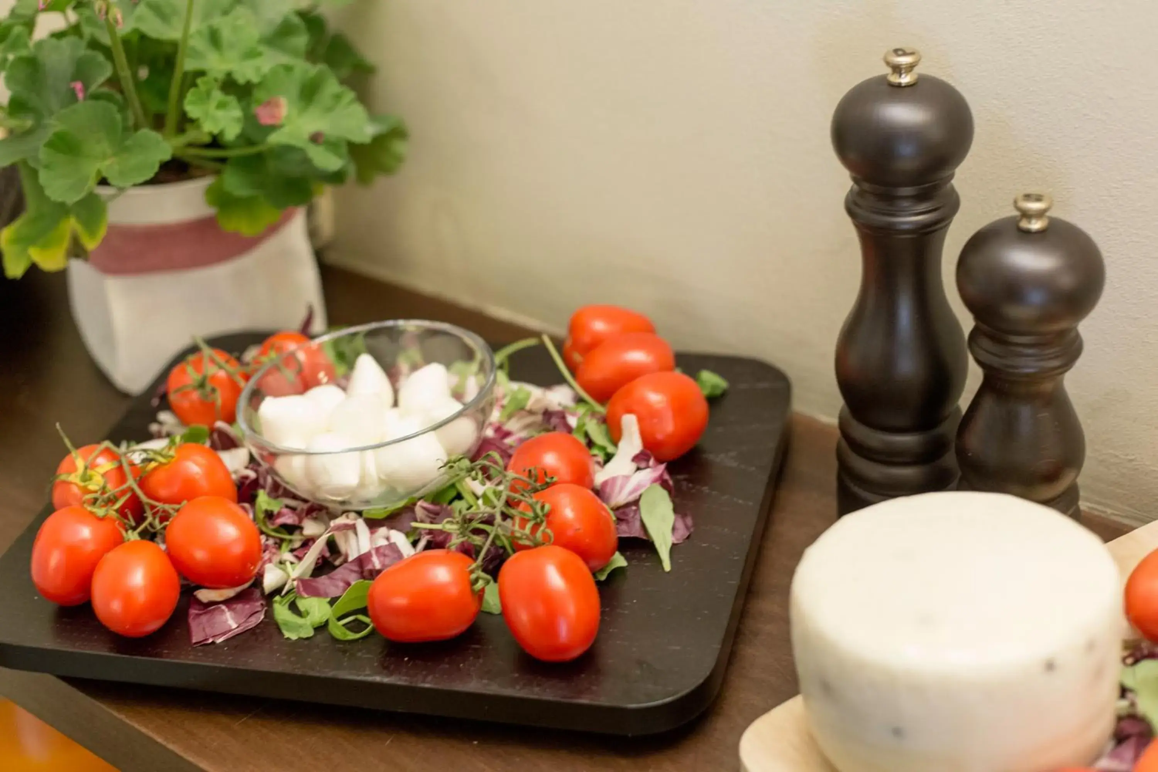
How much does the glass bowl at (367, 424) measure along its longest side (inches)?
I make the glass bowl at (367, 424) about 4.7in.

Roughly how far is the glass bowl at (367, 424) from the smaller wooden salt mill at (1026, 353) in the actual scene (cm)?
approx 30.4cm

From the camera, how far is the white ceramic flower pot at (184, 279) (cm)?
It's about 99.1cm away.

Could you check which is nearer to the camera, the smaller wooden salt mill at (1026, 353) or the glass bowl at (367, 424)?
That would be the smaller wooden salt mill.

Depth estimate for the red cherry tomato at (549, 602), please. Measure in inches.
Roughly 29.3in from the viewpoint.

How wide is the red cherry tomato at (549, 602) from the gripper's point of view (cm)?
I'd say 3.9cm.

